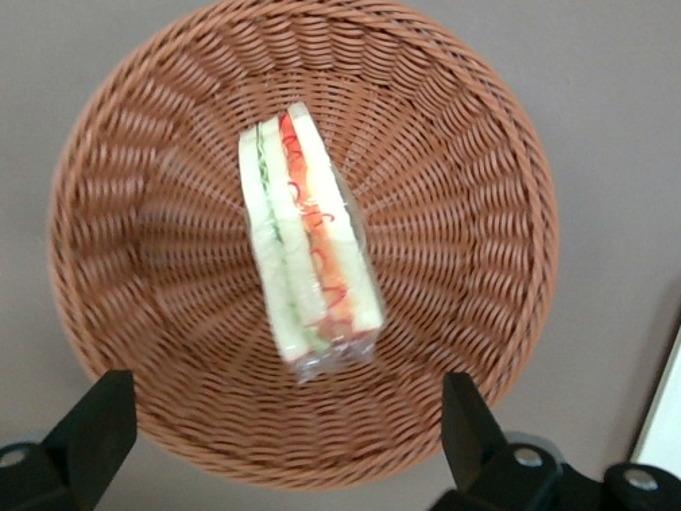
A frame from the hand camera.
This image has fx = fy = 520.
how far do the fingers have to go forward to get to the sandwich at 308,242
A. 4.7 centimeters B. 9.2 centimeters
B. 9.2 centimeters
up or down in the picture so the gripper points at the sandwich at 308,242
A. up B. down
A. up
